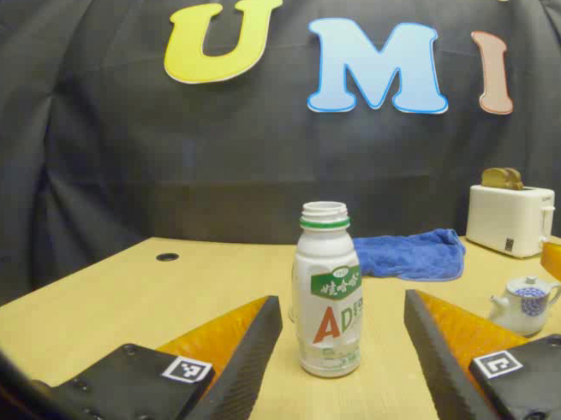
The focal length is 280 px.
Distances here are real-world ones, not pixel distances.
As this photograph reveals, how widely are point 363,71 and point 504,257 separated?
66.9cm

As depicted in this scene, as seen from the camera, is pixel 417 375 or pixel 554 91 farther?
pixel 554 91

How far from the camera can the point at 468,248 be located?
0.57 m

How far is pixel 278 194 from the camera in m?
0.72

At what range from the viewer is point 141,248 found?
0.75 meters

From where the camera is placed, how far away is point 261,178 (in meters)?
0.72

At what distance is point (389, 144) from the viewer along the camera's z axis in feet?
2.17

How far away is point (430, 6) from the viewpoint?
21.81 inches

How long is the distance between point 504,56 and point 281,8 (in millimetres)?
788

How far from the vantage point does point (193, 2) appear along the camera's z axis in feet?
2.18

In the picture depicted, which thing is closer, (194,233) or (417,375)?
(417,375)

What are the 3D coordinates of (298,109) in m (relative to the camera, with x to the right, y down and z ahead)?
(0.041, -0.303, 0.679)

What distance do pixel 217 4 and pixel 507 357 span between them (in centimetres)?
107.2

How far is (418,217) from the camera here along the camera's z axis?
2.240ft

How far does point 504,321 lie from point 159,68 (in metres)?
1.08

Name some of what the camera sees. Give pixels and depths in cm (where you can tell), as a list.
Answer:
- water bottle (326, 289)
- towel (412, 253): 54.1 cm
- table (128, 293): 46.5 cm
- toaster (510, 219): 45.2 cm

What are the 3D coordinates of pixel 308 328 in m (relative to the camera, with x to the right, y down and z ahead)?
(0.021, 0.129, 0.237)

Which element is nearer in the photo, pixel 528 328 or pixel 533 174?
pixel 528 328
